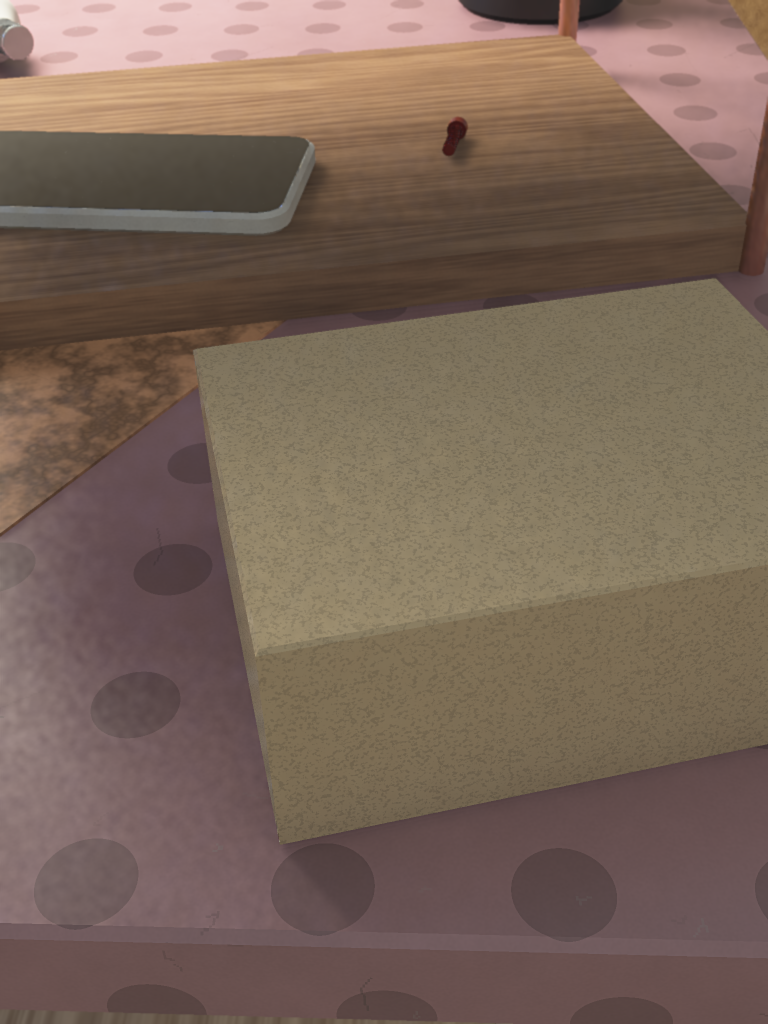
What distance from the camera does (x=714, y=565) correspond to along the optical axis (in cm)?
20.8

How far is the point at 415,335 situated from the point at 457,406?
0.031m

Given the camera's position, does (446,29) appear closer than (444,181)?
No

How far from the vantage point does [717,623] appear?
21.6 cm

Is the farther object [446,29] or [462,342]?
[446,29]

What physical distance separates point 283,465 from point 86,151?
257mm

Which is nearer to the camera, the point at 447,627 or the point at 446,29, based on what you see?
the point at 447,627

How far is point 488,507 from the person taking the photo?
22.3 cm

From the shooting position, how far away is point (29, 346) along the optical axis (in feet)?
1.236

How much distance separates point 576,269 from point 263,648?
24.0 centimetres

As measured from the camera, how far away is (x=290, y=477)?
232 millimetres

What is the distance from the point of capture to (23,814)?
9.23 inches

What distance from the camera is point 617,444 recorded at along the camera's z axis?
0.238 metres

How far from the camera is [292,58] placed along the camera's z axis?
0.546 meters

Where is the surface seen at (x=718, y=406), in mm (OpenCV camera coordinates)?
(70, -22, 248)

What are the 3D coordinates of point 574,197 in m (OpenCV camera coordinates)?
(0.067, -0.111, 0.417)

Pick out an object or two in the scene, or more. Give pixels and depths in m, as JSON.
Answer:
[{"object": "bolt", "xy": [454, 135], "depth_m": 0.450}]

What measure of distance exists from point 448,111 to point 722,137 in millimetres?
120
